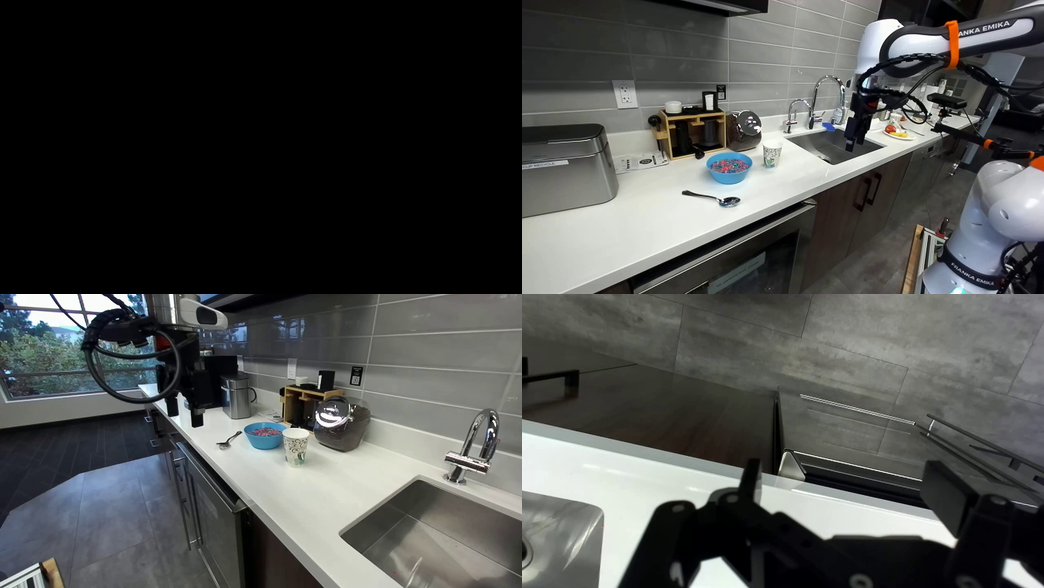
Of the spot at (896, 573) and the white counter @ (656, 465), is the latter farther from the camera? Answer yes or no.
Yes

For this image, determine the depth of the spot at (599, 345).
About 47.1 in

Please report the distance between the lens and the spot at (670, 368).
About 48.3 in

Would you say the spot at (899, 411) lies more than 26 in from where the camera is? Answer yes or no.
Yes

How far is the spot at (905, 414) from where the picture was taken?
About 52.0 in

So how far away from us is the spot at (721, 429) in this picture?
About 25.8 in

